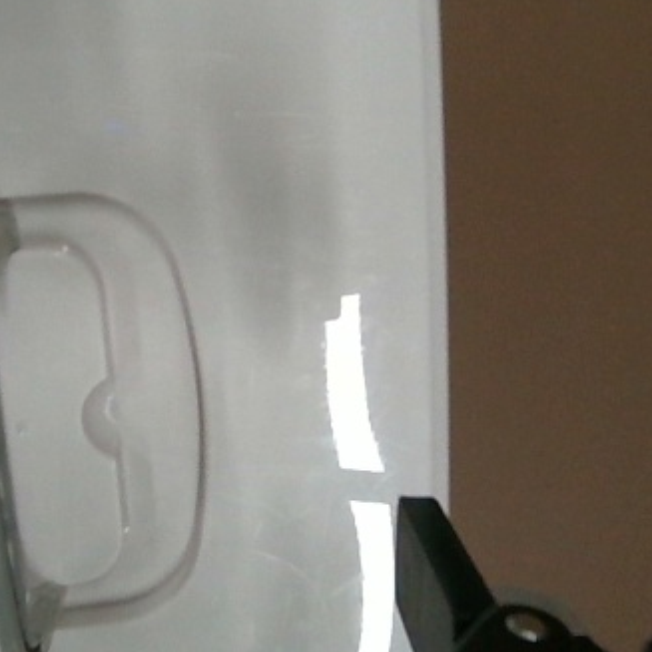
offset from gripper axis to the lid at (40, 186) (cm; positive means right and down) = [-3.5, -7.4]
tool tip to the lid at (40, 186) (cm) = 9.2
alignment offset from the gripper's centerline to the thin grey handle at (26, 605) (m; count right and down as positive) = [-0.044, 0.045]
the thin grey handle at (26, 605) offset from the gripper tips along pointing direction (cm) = 5.2
